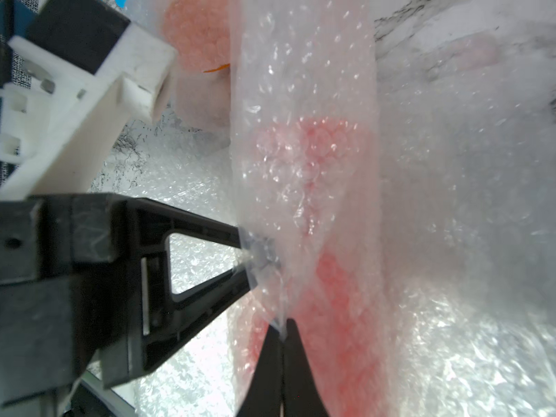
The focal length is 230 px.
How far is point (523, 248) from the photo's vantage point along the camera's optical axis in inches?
5.31

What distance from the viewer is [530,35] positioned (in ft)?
0.447

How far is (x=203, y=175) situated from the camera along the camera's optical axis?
10.12 inches

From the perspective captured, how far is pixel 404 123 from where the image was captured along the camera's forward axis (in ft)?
0.545

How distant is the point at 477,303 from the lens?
0.472ft

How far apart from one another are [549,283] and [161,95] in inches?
8.86

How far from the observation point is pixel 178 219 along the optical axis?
0.375 ft

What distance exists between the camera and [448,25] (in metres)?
0.156

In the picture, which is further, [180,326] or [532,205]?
[532,205]

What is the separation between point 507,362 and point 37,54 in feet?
0.900

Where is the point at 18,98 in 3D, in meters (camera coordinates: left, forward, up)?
(0.103, 0.093, 0.041)

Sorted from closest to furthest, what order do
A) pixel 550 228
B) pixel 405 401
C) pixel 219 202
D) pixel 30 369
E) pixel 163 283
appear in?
pixel 30 369 → pixel 163 283 → pixel 550 228 → pixel 405 401 → pixel 219 202

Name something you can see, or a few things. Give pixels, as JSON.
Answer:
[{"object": "wrap", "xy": [304, 91]}]

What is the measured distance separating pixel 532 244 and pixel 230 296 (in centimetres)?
17.5

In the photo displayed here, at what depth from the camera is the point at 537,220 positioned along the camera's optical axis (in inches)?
5.23

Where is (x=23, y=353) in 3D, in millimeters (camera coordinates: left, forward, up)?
(69, 65, -36)

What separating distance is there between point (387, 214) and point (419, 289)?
0.168 feet

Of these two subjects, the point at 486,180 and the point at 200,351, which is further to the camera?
the point at 200,351
